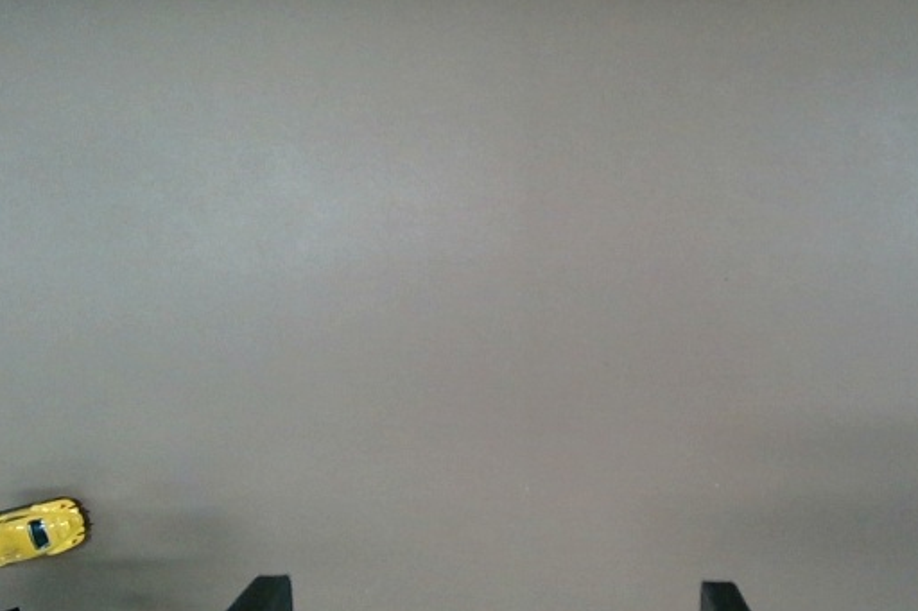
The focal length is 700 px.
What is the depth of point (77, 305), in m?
0.598
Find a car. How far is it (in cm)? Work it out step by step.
Pixel: (27, 533)
Opposite edges: (21, 507), (32, 559)
Span in the image = √((32 − 21)² + (559 − 507)²) = 53 px
True span ≈ 4.6 cm
Depth = focal length × true span ÷ span in the image = 700 × 4.6 ÷ 53 = 60.8 cm
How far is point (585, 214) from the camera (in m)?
0.566
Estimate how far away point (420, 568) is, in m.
0.601
